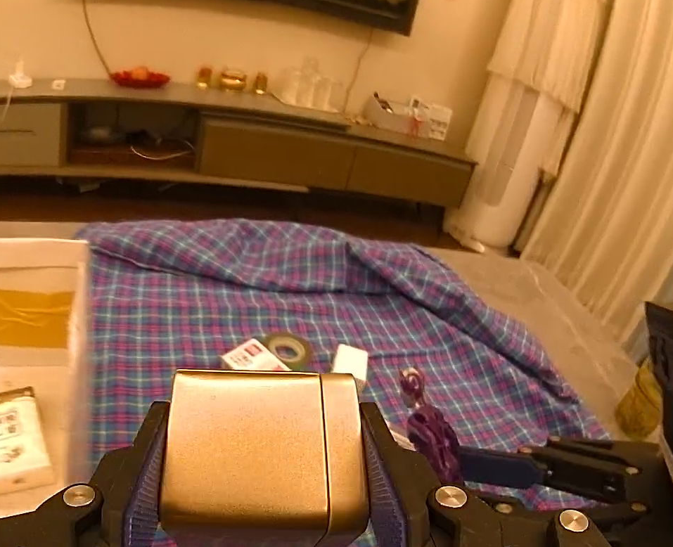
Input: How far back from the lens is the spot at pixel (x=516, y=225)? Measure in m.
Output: 2.03 m
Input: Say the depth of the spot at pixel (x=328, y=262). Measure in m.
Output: 0.51 m
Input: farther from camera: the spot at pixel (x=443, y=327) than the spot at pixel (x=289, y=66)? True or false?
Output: false
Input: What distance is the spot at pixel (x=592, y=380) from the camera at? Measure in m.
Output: 0.54 m
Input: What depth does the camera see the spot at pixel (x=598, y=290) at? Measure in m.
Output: 1.69 m
